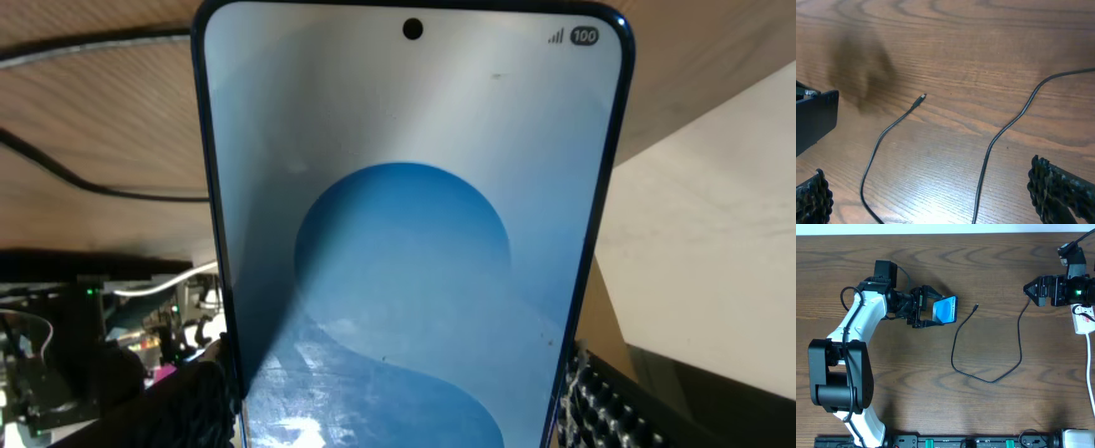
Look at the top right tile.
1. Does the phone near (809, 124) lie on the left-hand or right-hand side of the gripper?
left
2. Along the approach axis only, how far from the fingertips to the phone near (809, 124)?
18.2 cm
